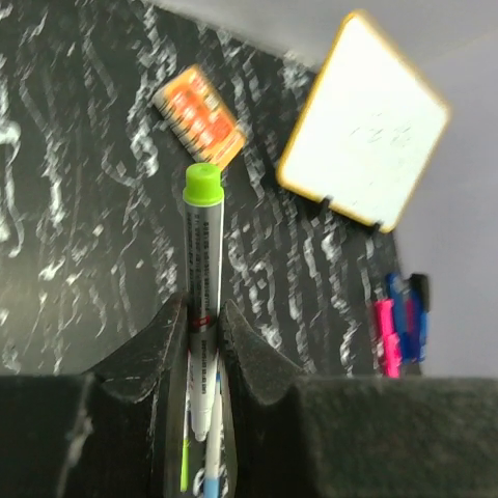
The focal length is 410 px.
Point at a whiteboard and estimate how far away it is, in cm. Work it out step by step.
Position in the image: (371, 125)
Endpoints: (331, 207), (402, 56)
Apparent span = √((402 − 331)² + (207 − 56)²) = 167 px
Real span ≈ 21.2 cm
Distance = focal length × real span ÷ apparent span = 410 × 21.2 ÷ 167 = 52.0 cm
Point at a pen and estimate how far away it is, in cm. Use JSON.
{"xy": [202, 192], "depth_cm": 10.6}
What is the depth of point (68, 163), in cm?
34.1
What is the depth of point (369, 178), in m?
0.58
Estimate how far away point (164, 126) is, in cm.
42.0
